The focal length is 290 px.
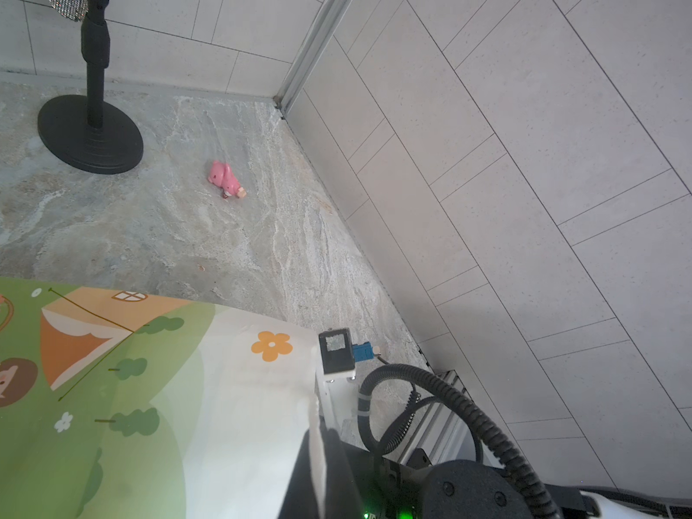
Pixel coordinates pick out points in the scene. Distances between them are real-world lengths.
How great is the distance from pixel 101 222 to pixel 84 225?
0.02m

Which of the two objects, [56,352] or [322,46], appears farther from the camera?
[322,46]

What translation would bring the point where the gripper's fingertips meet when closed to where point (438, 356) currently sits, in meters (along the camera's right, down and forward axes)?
(0.217, 0.154, 0.582)

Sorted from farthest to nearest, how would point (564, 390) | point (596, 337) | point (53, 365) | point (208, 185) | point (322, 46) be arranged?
1. point (322, 46)
2. point (564, 390)
3. point (596, 337)
4. point (208, 185)
5. point (53, 365)

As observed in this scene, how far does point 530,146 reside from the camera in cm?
49.3

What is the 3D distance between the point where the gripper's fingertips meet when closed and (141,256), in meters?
0.37

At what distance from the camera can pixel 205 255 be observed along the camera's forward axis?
1.341ft

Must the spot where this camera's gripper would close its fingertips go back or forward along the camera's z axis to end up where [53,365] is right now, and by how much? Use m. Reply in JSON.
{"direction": "forward", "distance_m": 0.062}

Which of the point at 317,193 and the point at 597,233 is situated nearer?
the point at 597,233

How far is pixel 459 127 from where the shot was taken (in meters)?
0.54

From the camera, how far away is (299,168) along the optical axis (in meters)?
0.64

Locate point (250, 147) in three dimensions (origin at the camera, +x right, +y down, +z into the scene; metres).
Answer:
(-0.194, -0.206, 0.569)

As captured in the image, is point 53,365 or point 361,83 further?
point 361,83

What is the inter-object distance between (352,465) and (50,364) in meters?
0.21

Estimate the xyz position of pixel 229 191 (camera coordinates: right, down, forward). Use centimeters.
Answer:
(-19.6, -10.3, 46.9)

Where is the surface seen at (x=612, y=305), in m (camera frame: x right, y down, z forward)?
(0.408, 0.068, 0.487)

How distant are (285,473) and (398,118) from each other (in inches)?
23.09

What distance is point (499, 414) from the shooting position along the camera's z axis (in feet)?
2.06

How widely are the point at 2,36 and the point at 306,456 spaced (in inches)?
22.70

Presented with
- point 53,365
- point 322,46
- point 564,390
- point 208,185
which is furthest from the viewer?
point 322,46

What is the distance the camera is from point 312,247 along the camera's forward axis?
55.7 cm

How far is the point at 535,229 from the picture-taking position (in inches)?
20.29

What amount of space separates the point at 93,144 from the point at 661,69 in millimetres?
723

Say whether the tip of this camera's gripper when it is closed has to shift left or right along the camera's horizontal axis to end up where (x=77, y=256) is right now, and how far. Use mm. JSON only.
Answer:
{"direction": "left", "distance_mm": 302}

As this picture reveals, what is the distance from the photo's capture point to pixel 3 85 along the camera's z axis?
334mm

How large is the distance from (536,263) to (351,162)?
1.319 ft

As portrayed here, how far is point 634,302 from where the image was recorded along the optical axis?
1.552 ft
